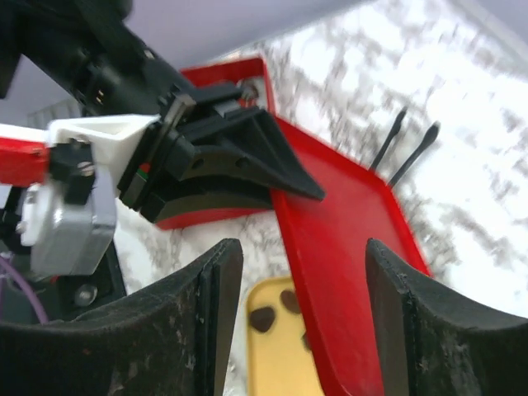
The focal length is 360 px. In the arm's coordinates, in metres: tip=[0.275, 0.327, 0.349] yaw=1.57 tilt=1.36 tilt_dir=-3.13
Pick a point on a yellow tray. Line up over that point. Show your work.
Yellow tray: pixel (283, 375)
Going straight down, the gripper lands at: (314, 285)
Offset right in the picture ≈ -0.056 m
Offset up in the picture ≈ -0.040 m
Picture right, in the arm's axes = (cos(yaw), sin(yaw)) = (cos(1.57), sin(1.57)) = (0.001, 1.000)
Picture up, in the arm's axes = (-sin(yaw), cos(yaw)) = (-1.000, 0.001)
Move = offset right × picture right + offset up × picture up = -0.056 × (0.001, 1.000) + (-0.040) × (-1.000, 0.001) = (0.040, -0.056) m
Target = tip + move = (0.275, 0.327) + (0.040, -0.056) = (0.315, 0.271) m
Distance to move = √(0.040² + (-0.056)²) = 0.069 m
Lined up before the move (within 0.02 m)? 0.069 ≥ 0.02, so no
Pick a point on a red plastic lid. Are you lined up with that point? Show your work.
Red plastic lid: pixel (329, 227)
Going straight down, the gripper lands at: (314, 285)
Offset right in the picture ≈ 0.008 m
Offset up in the picture ≈ 0.055 m
Picture right, in the arm's axes = (cos(yaw), sin(yaw)) = (cos(1.57), sin(1.57)) = (0.001, 1.000)
Picture up, in the arm's axes = (-sin(yaw), cos(yaw)) = (-1.000, 0.001)
Move = offset right × picture right + offset up × picture up = 0.008 × (0.001, 1.000) + 0.055 × (-1.000, 0.001) = (-0.055, 0.008) m
Target = tip + move = (0.275, 0.327) + (-0.055, 0.008) = (0.220, 0.335) m
Distance to move = √((-0.055)² + 0.008²) = 0.056 m
Lined up (within 0.02 m)? 0.056 ≥ 0.02, so no
